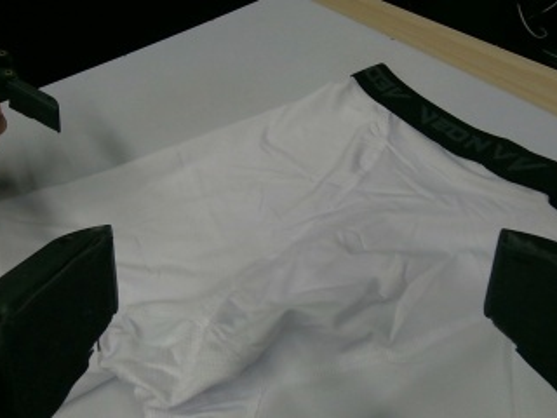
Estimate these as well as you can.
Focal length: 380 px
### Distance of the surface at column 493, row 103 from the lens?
The surface at column 493, row 103 sits about 13.4 inches away.

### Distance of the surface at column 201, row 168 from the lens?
The surface at column 201, row 168 sits about 12.6 inches away.

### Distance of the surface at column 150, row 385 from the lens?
The surface at column 150, row 385 sits about 7.7 inches away.

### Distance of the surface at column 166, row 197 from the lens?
The surface at column 166, row 197 sits about 11.9 inches away.

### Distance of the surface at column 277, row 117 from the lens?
The surface at column 277, row 117 sits about 13.9 inches away.

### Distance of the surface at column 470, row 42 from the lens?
The surface at column 470, row 42 sits about 17.6 inches away.

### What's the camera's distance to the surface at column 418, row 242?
The depth is 9.9 inches.

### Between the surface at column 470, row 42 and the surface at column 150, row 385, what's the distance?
18.9 inches or so.

